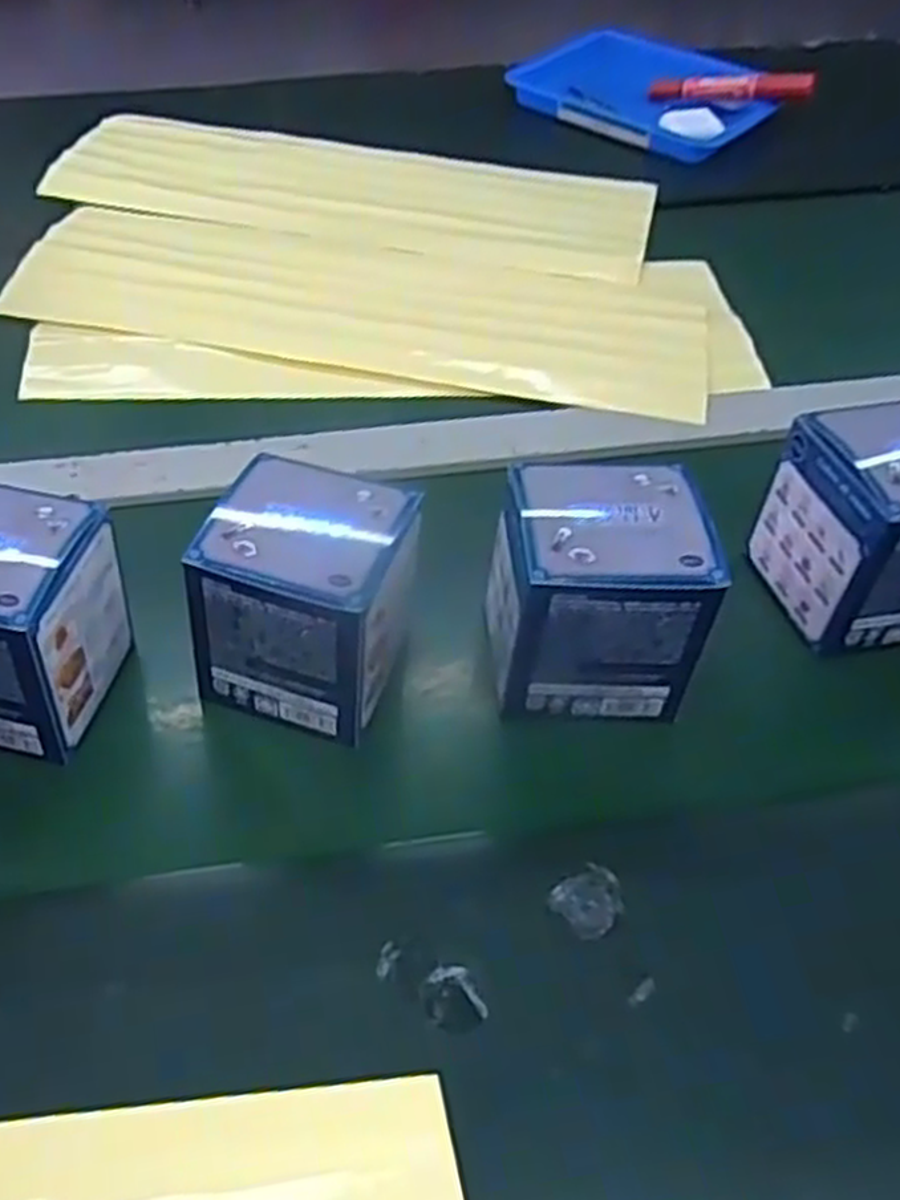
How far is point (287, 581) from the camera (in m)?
0.422
